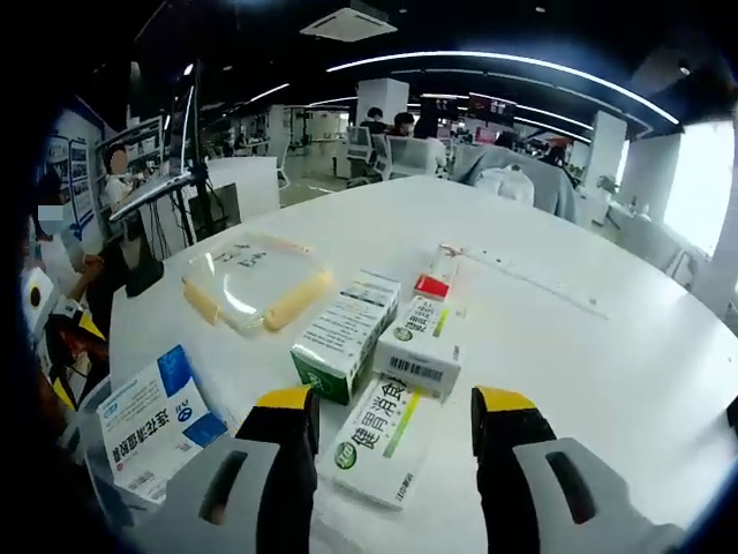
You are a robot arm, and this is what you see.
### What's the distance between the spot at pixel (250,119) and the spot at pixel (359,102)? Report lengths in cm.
236.2 cm

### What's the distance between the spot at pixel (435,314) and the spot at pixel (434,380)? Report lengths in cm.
7.8 cm

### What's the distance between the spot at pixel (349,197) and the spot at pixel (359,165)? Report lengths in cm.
301.6 cm

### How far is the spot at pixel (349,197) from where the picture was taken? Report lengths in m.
0.636 m

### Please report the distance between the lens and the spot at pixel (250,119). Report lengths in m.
3.630 m

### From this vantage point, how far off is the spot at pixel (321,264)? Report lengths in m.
0.333 m

